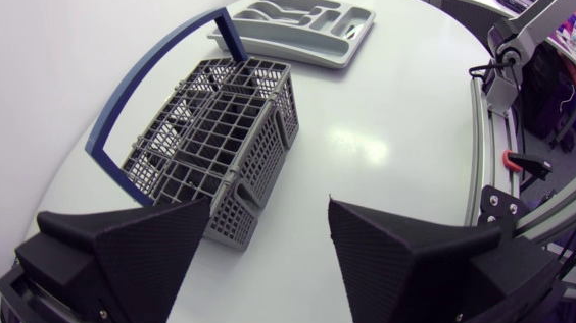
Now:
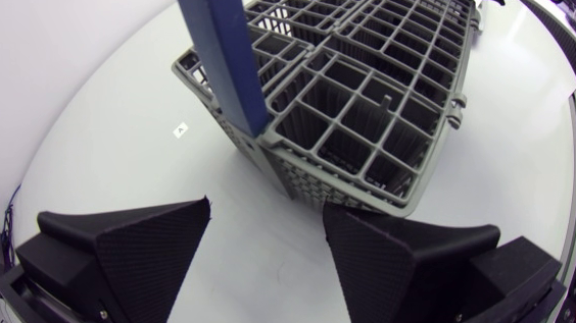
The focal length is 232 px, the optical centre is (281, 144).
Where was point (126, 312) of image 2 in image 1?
on the gripper
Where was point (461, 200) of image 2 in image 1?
[304, 208]
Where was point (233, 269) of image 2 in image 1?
hidden
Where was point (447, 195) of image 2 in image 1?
[292, 206]
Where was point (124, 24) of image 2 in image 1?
[88, 110]
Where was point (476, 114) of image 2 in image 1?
[326, 140]
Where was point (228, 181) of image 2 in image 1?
hidden
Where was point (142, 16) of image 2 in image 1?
[100, 101]
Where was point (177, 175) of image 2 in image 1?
hidden
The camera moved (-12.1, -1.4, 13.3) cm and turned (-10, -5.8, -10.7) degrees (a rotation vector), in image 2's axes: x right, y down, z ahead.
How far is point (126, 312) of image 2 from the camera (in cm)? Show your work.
Match in image 1: it moves with the camera, so can't triangulate
Depth: about 4.0 cm
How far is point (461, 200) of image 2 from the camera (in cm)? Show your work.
Match in image 1: (304, 208)
Lens distortion: too large to triangulate
Depth: about 16.6 cm
